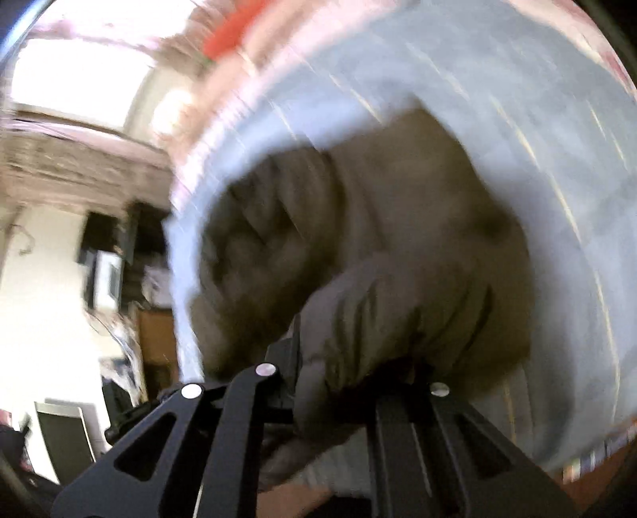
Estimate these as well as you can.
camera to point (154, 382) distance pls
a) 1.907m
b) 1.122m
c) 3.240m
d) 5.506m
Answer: b
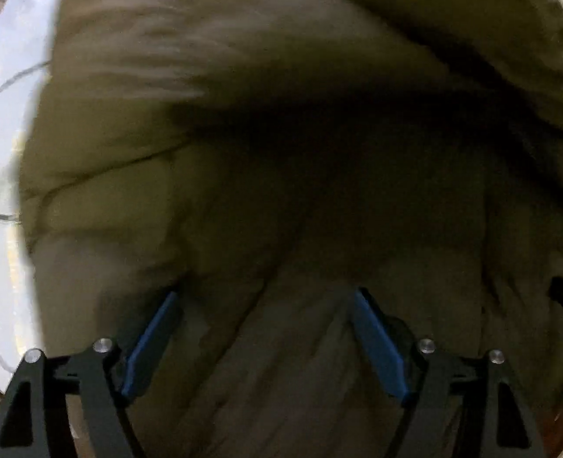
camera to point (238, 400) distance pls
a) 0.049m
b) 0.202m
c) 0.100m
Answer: c
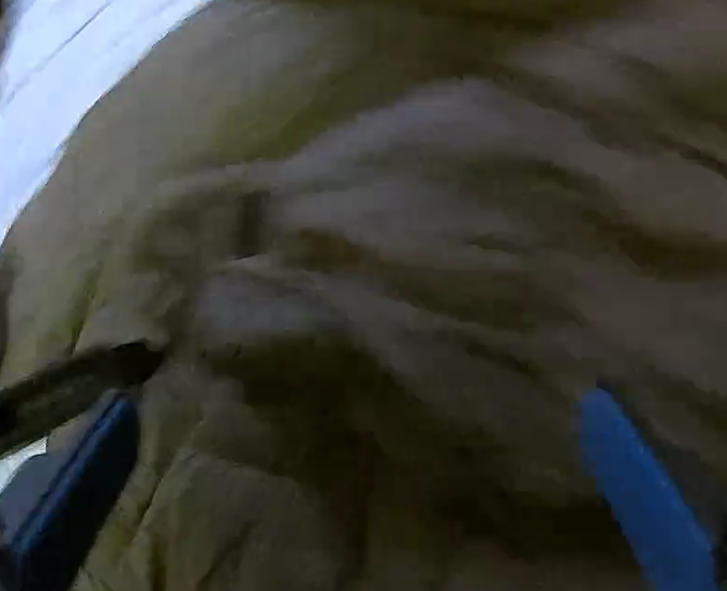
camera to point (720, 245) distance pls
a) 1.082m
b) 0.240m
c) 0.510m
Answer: b
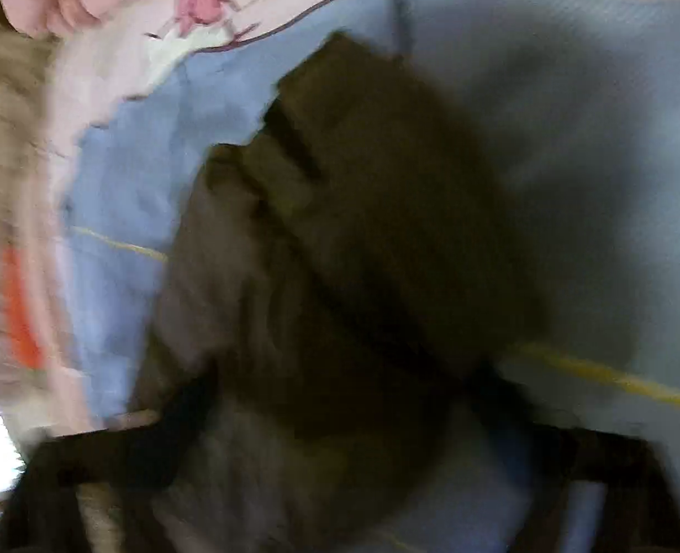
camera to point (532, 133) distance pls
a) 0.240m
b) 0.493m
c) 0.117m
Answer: c
